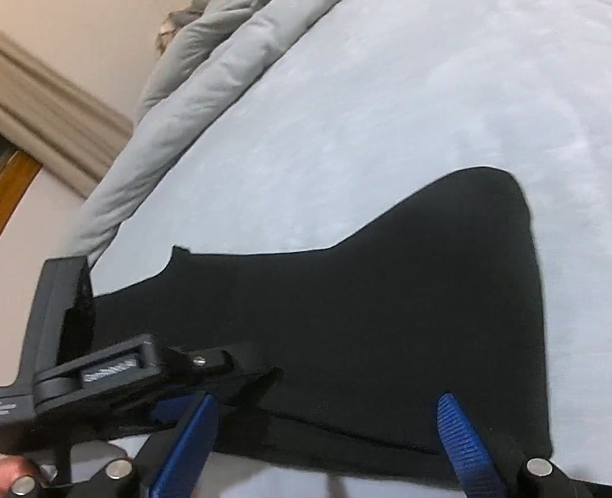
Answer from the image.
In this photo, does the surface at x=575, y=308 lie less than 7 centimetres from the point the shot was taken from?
No
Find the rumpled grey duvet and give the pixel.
x=257, y=25
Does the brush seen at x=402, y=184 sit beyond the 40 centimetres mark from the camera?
Not in the image
